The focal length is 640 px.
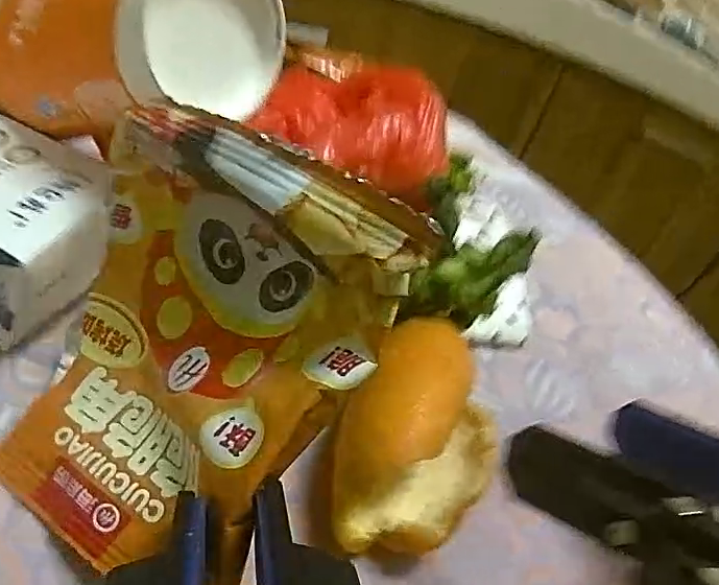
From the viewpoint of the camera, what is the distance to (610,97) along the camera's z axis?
1.810ft

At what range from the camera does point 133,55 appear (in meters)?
0.141

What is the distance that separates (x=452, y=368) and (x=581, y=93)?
1.486 feet

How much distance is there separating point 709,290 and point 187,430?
88.1 cm

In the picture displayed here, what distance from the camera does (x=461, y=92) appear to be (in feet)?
1.623

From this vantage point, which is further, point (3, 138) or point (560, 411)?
point (560, 411)

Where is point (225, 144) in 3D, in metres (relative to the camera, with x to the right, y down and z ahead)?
(-0.023, -0.026, 0.108)

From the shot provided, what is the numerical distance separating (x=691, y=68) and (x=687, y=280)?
1.172ft

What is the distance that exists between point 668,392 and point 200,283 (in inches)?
9.54

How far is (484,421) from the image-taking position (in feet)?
0.599

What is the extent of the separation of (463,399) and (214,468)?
8.1 cm

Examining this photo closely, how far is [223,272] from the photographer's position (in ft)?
0.374

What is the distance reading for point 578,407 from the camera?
0.239 meters

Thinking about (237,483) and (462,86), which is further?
(462,86)

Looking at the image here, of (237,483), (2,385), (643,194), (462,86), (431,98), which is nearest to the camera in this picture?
(237,483)

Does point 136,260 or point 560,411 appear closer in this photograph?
point 136,260

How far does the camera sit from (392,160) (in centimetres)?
19.3

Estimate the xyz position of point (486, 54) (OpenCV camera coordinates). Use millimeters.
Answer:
(106, -186, 477)

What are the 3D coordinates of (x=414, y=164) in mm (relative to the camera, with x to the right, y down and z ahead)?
(18, -39, 196)

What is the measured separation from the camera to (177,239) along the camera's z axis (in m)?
0.118

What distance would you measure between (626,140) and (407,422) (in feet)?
1.812

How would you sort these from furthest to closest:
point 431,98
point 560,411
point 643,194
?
point 643,194
point 560,411
point 431,98

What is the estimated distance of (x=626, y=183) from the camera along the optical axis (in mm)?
648
